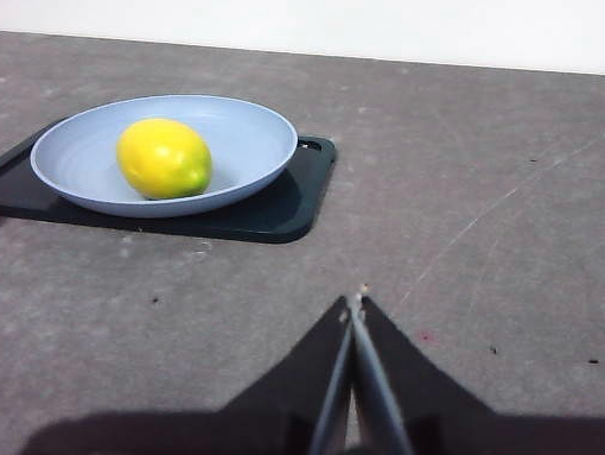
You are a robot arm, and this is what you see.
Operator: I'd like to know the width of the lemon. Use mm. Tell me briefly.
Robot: Looks like 63 millimetres.
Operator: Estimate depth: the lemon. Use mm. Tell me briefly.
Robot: That's 367 millimetres.
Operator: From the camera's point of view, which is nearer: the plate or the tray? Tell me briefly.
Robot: It's the tray.
